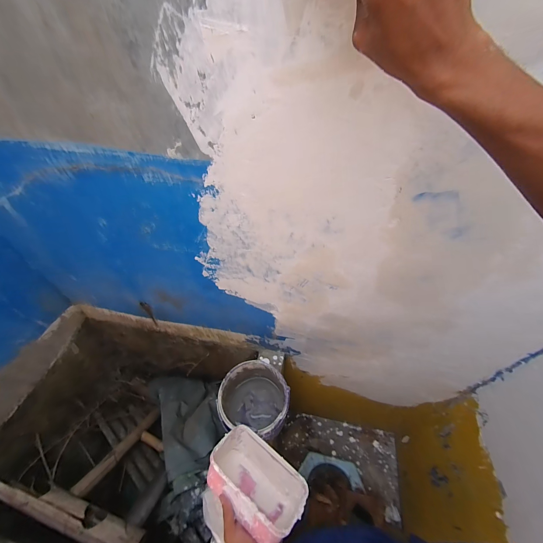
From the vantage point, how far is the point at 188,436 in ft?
3.34

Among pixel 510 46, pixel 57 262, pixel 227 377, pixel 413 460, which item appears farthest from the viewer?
pixel 413 460

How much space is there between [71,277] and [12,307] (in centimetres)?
17.0

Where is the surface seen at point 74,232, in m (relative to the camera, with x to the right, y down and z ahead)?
(-0.528, -0.105, 0.689)

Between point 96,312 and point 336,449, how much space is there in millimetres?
1350

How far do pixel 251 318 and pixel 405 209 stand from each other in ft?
1.77

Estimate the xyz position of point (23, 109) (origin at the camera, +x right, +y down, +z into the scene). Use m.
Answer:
(-0.439, -0.287, 0.453)

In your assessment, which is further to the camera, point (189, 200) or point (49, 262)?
point (49, 262)

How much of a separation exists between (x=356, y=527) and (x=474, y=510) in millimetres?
591

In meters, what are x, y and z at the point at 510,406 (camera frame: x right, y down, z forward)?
(0.674, 0.380, 0.721)

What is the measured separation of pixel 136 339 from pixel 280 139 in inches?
44.69

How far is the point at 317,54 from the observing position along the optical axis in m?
0.31

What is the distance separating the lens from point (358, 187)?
419mm

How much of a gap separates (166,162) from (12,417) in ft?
3.33

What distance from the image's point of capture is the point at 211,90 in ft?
1.19

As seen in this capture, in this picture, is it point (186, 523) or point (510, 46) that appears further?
point (186, 523)

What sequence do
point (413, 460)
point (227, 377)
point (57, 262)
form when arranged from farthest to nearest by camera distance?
point (413, 460)
point (57, 262)
point (227, 377)

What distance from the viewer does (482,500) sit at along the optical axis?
0.74m

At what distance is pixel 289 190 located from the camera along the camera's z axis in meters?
0.45

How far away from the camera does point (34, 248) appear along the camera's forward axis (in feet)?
2.54

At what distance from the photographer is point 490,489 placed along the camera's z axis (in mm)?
723

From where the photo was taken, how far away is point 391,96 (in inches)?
12.40

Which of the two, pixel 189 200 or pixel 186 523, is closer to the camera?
pixel 189 200
